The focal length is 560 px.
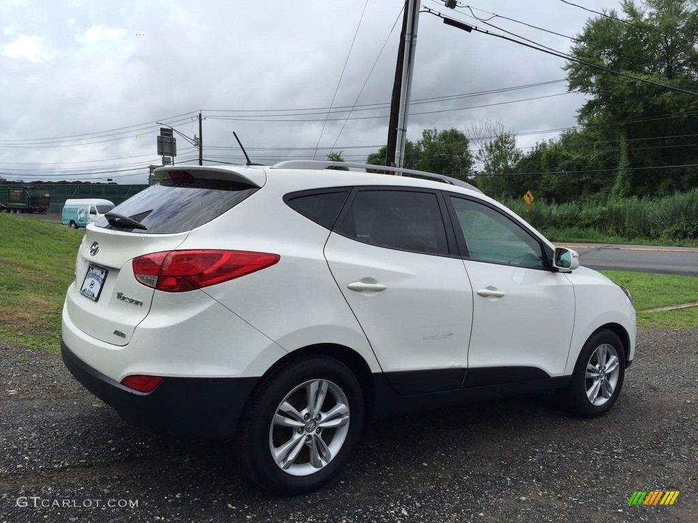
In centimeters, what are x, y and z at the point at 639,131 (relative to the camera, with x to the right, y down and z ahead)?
(2406, -1077, 4609)

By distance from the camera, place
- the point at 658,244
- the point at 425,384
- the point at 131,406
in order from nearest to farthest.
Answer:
the point at 131,406, the point at 425,384, the point at 658,244

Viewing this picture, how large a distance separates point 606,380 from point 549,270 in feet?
3.71

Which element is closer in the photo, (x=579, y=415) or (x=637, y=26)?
(x=579, y=415)

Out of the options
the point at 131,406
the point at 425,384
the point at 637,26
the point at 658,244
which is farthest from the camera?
the point at 637,26

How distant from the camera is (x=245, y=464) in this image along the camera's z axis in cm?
271

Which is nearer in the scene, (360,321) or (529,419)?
(360,321)

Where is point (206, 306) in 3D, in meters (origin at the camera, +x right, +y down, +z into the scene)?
(-0.65, 0.20, 2.53)

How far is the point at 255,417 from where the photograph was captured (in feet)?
8.70

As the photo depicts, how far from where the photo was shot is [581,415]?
4.25m

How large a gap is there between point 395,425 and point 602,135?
2030 inches

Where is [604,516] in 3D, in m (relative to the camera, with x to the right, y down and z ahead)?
(1.32, 1.32, 2.87)

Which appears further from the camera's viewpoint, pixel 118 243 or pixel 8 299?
pixel 8 299

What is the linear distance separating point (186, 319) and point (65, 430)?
167 centimetres

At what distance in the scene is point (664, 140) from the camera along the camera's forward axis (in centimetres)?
4547

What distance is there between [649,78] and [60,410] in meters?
46.1

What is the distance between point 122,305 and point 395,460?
1.86 metres

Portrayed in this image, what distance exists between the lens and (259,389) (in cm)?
269

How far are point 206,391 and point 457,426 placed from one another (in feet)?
7.11

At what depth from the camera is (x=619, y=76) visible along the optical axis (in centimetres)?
4322

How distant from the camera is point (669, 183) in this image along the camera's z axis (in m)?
44.5

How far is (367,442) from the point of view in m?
3.68

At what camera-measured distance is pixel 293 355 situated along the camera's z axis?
2.76m
